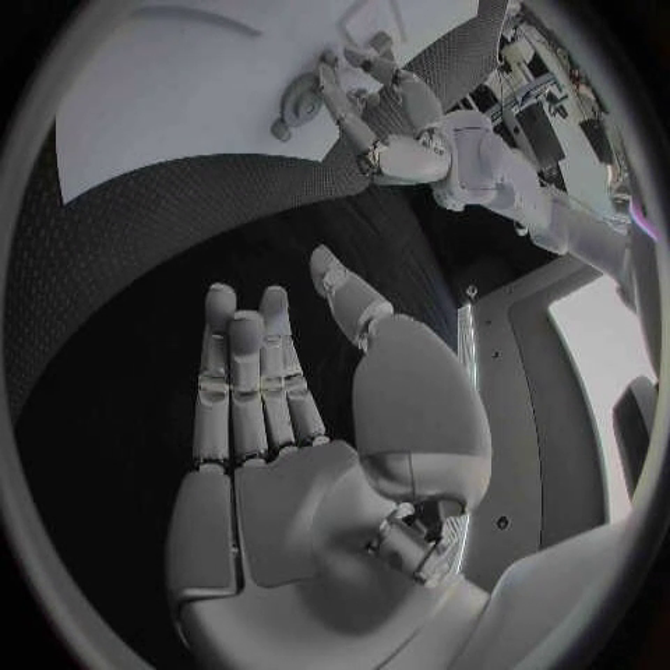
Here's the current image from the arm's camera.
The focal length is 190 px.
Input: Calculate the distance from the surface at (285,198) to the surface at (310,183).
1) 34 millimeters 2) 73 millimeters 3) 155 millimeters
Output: 2
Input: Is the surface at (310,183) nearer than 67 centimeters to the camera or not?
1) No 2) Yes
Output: 2
